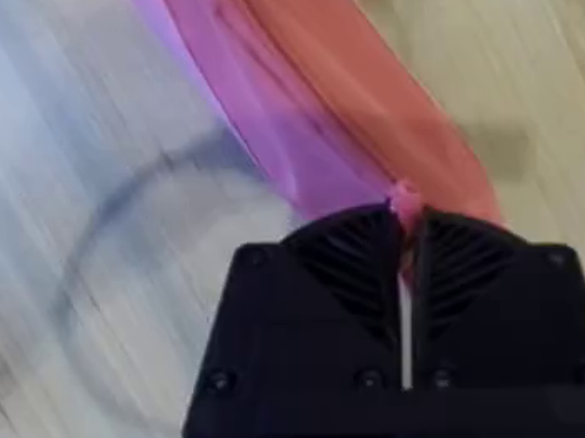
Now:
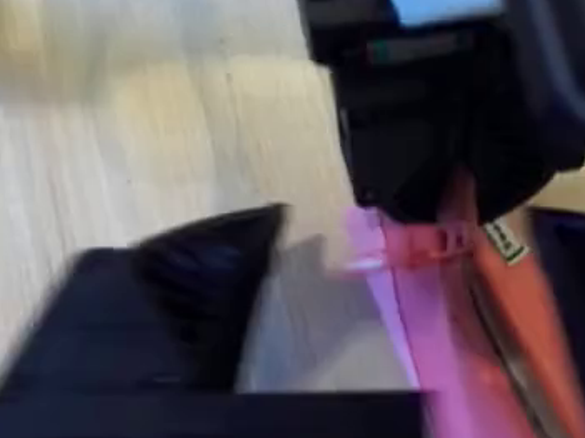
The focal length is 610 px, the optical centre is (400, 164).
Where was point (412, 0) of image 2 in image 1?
out of view
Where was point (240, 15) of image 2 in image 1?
out of view
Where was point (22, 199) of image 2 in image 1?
out of view
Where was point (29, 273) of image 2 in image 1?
out of view
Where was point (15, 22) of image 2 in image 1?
out of view
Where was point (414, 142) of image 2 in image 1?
out of view
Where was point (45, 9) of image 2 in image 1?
out of view
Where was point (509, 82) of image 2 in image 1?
out of view
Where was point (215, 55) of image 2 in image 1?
out of view
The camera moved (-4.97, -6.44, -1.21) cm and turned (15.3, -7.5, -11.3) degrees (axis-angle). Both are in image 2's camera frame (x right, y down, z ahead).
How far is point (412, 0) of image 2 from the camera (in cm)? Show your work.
Same point in image 1: out of view, so can't triangulate
Estimated depth ≈ 14.9 cm
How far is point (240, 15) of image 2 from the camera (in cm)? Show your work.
Same point in image 1: out of view, so can't triangulate
Estimated depth ≈ 33.7 cm
